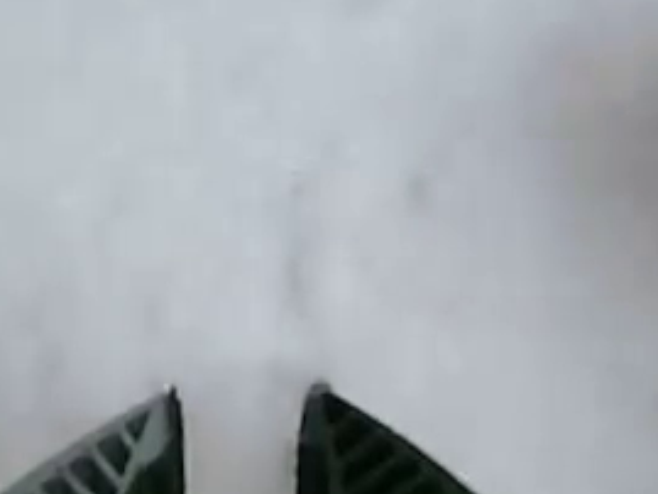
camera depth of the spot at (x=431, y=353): 16.4 centimeters
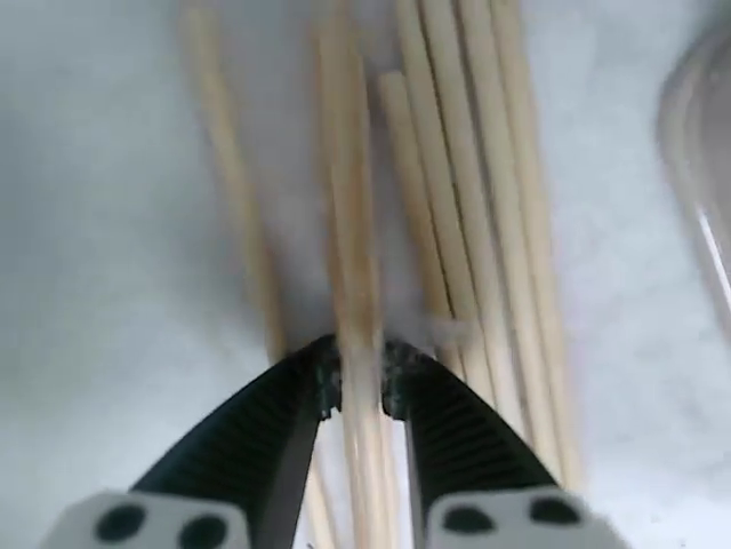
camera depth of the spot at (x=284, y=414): 10.4 centimeters
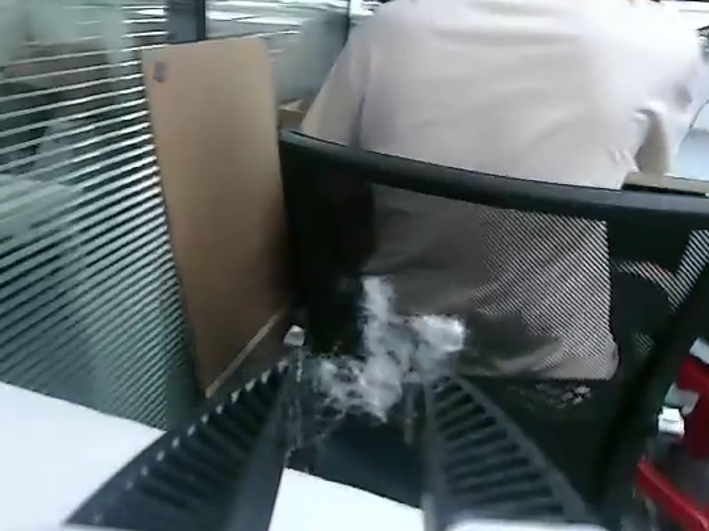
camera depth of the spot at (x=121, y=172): 113.6 centimeters
